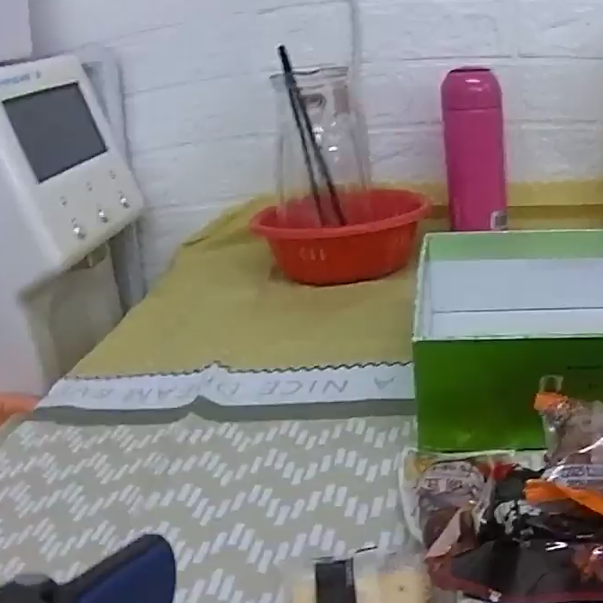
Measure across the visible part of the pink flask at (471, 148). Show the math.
Actual size ≈ 6.1 cm
Edges: (445, 150), (504, 147)
Apparent size = sqrt((504 - 445)^2 + (150 - 147)^2) = 59 px
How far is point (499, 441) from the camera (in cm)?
37.6
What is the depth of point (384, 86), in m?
0.710
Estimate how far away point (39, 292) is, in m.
0.627
